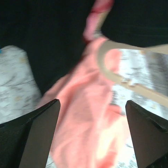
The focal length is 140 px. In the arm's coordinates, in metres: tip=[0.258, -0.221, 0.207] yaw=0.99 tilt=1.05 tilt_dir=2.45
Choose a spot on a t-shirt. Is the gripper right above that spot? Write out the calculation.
T-shirt: pixel (83, 112)
Going straight down, the gripper lands at: (80, 105)
Offset right in the image ≈ 0.005 m
Offset up in the image ≈ -0.013 m
Image right, in the arm's axes = (cos(yaw), sin(yaw)) = (cos(0.99), sin(0.99)) = (0.549, 0.836)
Image up, in the arm's axes = (-sin(yaw), cos(yaw)) = (-0.836, 0.549)
Move = offset right × image right + offset up × image up = 0.005 × (0.549, 0.836) + (-0.013) × (-0.836, 0.549) = (0.014, -0.003) m
New position = tip + move = (0.258, -0.221) + (0.014, -0.003) = (0.272, -0.224) m
Distance to move = √(0.014² + (-0.003)²) = 0.014 m
Lined up (within 0.02 m)? 0.014 < 0.02, so yes
